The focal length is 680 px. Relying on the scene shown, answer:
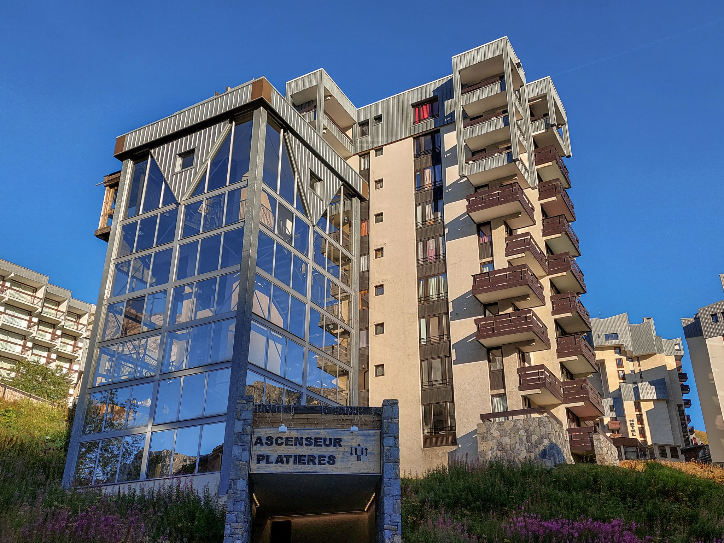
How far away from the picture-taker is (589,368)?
44.6m

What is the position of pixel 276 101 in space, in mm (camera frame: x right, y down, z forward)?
(-4436, -8864, 35656)

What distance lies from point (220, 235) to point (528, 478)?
17.6 meters

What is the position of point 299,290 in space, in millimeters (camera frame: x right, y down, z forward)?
(-3203, 983, 34875)

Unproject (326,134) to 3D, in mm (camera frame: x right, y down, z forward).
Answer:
(-2571, -9817, 48969)

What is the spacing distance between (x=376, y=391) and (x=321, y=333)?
767 cm

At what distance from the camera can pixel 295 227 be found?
35.8 metres

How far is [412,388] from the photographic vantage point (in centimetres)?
4056

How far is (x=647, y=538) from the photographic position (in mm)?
19641

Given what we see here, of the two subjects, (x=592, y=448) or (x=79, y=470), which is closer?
(x=79, y=470)

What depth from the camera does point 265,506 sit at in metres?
21.2

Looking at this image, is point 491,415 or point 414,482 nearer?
point 414,482

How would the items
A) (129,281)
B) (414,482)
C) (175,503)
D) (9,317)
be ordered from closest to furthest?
(175,503)
(414,482)
(129,281)
(9,317)

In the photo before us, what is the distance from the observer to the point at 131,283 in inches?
1352

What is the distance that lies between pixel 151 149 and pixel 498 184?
21.3 metres

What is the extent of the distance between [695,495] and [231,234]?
22.0 m

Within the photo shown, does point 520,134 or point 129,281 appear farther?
point 520,134

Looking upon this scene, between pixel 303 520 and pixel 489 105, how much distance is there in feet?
102

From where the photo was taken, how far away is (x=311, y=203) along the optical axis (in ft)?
124

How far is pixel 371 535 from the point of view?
20.9 m

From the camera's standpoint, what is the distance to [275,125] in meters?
35.9

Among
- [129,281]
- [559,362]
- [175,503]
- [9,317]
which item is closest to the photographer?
[175,503]

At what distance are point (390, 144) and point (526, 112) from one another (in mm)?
9658
